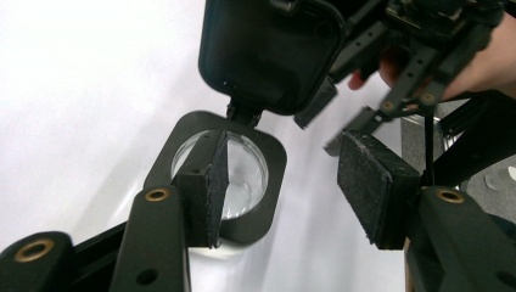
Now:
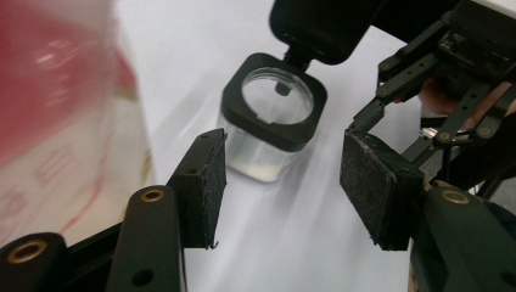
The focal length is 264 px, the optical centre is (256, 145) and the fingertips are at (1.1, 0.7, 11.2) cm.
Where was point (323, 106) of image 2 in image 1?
[283, 173]
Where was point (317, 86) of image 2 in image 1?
[272, 146]
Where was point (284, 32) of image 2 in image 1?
[223, 79]
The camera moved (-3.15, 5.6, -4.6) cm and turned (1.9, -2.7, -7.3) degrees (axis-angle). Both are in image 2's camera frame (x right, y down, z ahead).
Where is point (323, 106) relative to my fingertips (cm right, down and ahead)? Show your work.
Same point in image 1: (283, 173)
Lens distortion: small
Without the rotation = (283, 173) rotated by (-1.9, 2.7, 7.3) degrees = (291, 186)
Parallax in y = 186 − 106 = 80 px
Pixels from centre = 186 − 145 = 41 px
Depth = (focal length × move down − pixels from centre × move ahead) / parallax = (264 × 5.6 − 41 × (-4.6)) / 80 = (1478.4 − (-188.6)) / 80 = 1667 / 80 = 20.8 cm
Right of the camera = (x − centre x) × depth / focal length = (323 − 256) × 20.8 / 264 = 5.3 cm
Down from the camera = (y − centre y) × depth / focal length = (106 − 145) × 20.8 / 264 = -3.1 cm
From the fingertips = (right, down, depth) − fingertips = (5.3, -3.1, 20.8) − (1.1, 0.7, 11.2) = (4.2, -3.8, 9.6) cm
If I closed now, would that point be between the fingertips? no
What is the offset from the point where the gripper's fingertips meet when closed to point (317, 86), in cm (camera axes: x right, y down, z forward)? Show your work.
Same point in image 1: (272, 146)
Lens distortion: small
Without the rotation = (272, 146) rotated by (-1.9, 2.7, 7.3) degrees = (284, 158)
Parallax in y = 158 − 86 = 72 px
Pixels from centre = 158 − 145 = 13 px
Depth = (focal length × move down − pixels from centre × move ahead) / parallax = (264 × 5.6 − 13 × (-4.6)) / 72 = (1478.4 − (-59.8)) / 72 = 1538.2 / 72 = 21.4 cm
Right of the camera = (x − centre x) × depth / focal length = (317 − 256) × 21.4 / 264 = 4.9 cm
Down from the camera = (y − centre y) × depth / focal length = (86 − 145) × 21.4 / 264 = -4.8 cm
From the fingertips = (right, down, depth) − fingertips = (4.9, -4.8, 21.4) − (1.1, 0.7, 11.2) = (3.8, -5.5, 10.2) cm
If I closed now, would that point be between the fingertips? no
